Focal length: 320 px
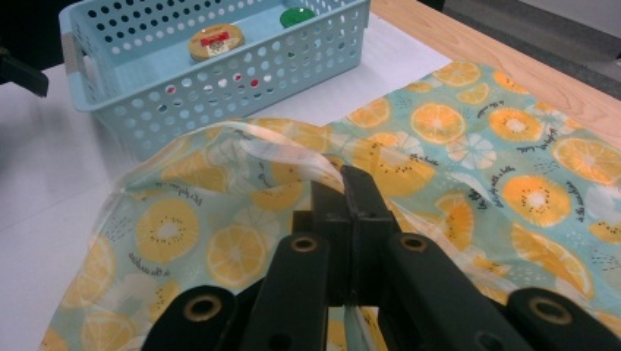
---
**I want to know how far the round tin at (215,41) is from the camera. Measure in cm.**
39.0

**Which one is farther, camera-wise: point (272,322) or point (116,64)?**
point (116,64)

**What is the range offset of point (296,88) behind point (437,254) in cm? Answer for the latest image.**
28.1

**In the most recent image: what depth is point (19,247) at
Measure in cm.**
27.7

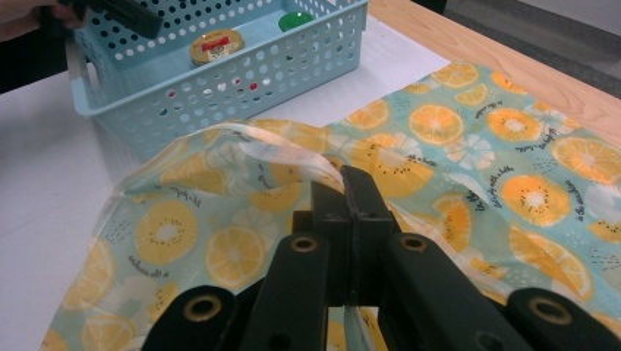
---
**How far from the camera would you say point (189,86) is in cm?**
28.3

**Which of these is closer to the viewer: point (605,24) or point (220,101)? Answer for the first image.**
point (220,101)

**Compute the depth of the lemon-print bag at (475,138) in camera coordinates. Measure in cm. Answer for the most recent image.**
29.3

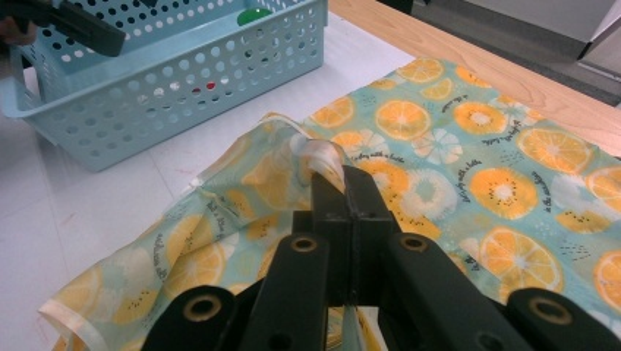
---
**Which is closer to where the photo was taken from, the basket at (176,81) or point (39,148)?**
basket at (176,81)

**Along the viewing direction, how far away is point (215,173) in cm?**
22.2

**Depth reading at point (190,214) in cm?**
22.1

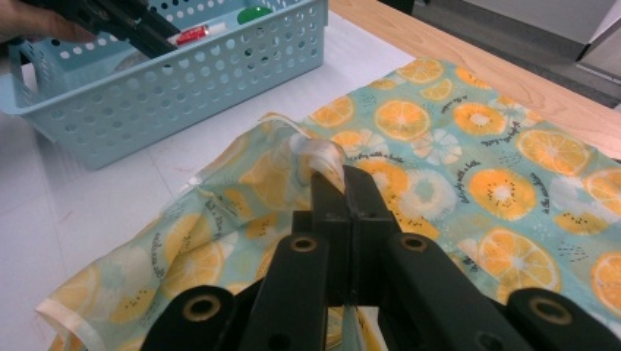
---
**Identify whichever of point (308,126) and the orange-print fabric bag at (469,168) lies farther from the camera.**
point (308,126)

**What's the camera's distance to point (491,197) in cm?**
24.4

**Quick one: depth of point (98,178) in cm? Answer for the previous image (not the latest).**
29.4

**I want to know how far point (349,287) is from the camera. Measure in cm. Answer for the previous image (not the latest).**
8.2

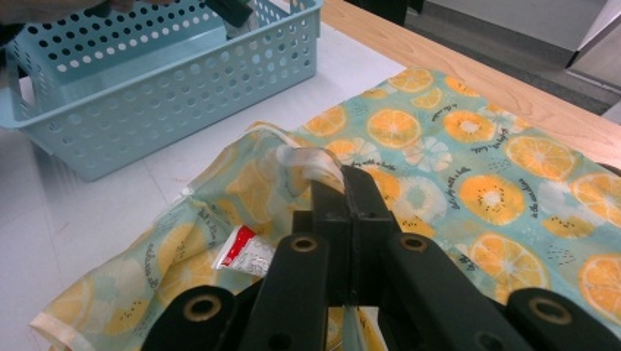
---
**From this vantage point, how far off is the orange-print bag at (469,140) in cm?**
28.8

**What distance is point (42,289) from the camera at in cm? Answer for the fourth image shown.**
23.2

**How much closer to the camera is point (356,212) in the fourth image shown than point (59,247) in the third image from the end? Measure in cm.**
17.1

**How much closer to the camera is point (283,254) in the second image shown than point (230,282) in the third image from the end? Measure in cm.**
15.3

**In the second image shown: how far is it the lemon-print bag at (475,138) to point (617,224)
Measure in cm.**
11.8

